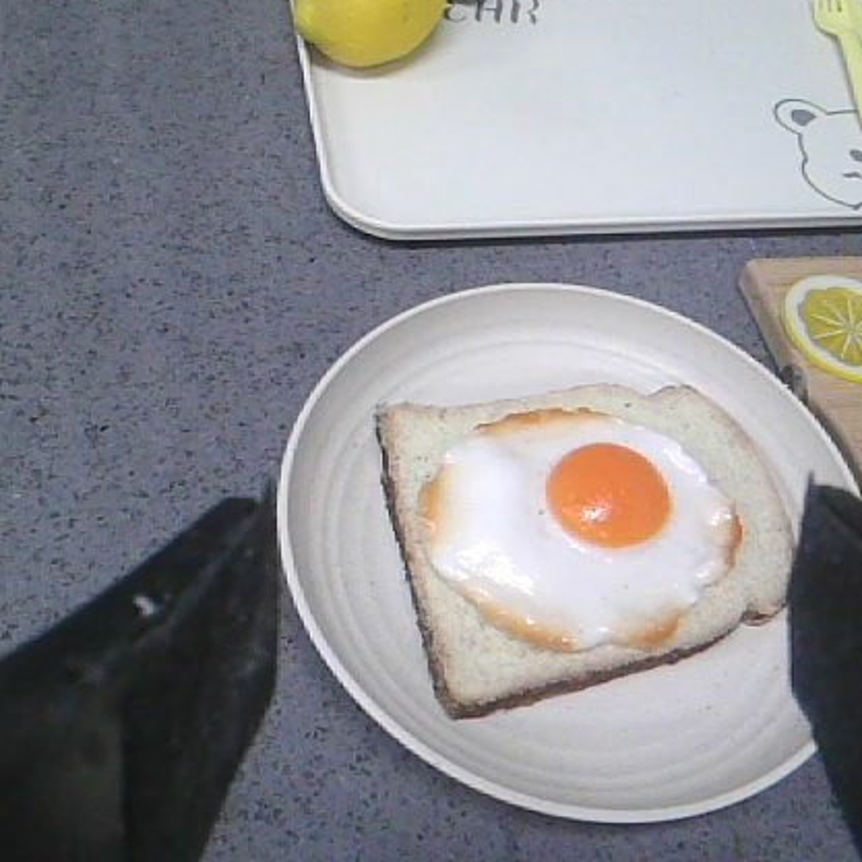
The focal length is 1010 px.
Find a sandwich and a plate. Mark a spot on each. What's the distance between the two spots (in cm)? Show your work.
Sandwich: pixel (581, 532), depth ~ 32.6 cm
Plate: pixel (344, 552), depth ~ 32.7 cm
Difference across the image ~ 7.7 cm
Depth difference = 32.7 - 32.6 = 0.1 cm
Distance = sqrt(difference across the image**2 + depth difference**2) = sqrt(7.7**2 + 0.1**2) = 7.7 cm
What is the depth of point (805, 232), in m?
0.50
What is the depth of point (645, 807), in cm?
28.5
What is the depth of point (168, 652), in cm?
8.1
